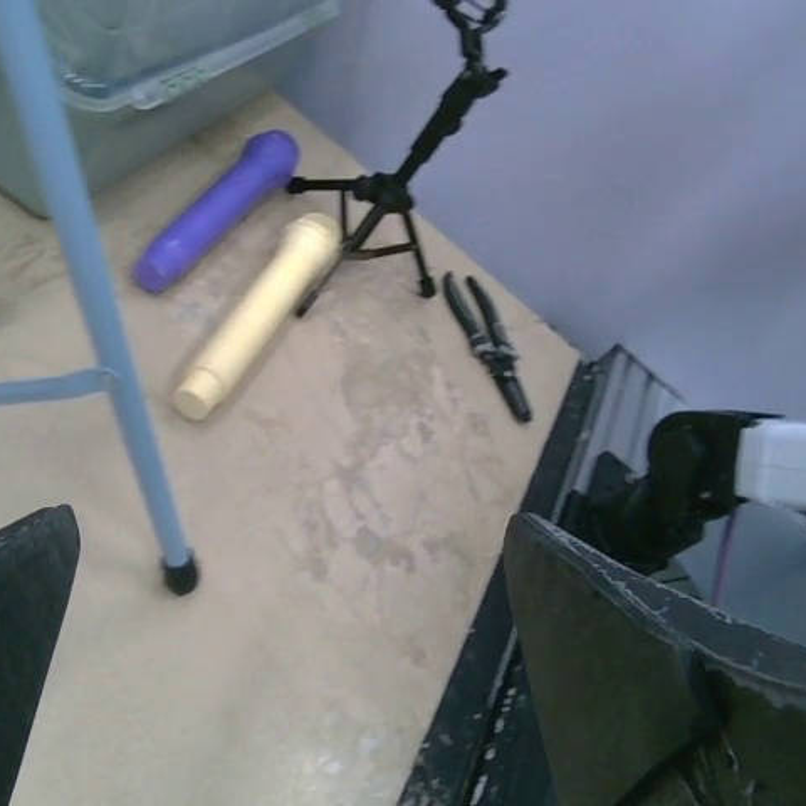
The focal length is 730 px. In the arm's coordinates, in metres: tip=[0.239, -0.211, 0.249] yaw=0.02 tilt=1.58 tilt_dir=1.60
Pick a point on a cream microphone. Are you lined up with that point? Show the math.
Cream microphone: pixel (308, 251)
Going straight down, the gripper lands at: (48, 802)
Gap right in the picture ≈ 0.088 m
Gap up in the picture ≈ 0.385 m
Picture right, in the arm's axes = (cos(yaw), sin(yaw)) = (cos(0.02), sin(0.02)) = (1.000, 0.020)
Picture up, in the arm's axes = (-sin(yaw), cos(yaw)) = (-0.020, 1.000)
Move = gap right · picture right + gap up · picture up = 0.088 · (1.000, 0.020) + 0.385 · (-0.020, 1.000) = (0.080, 0.387) m
Target = tip + move = (0.239, -0.211) + (0.080, 0.387) = (0.319, 0.176) m
Length of the move = √(0.080² + 0.387²) = 0.395 m
Lined up (within 0.02 m)? 0.395 ≥ 0.02, so no
